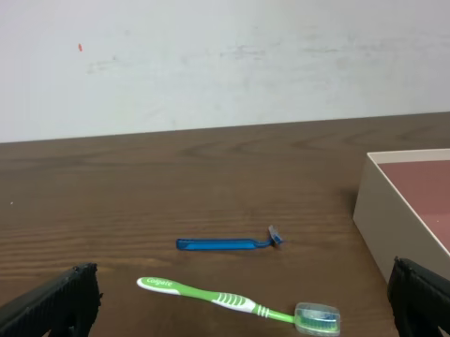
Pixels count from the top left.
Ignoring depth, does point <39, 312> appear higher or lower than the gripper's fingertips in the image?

Lower.

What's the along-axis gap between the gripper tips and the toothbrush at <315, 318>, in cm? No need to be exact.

Approximately 10 cm.

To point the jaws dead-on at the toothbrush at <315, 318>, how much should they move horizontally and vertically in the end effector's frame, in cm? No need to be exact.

Right by 6 cm / down by 15 cm.

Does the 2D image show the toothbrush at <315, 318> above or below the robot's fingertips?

Below.

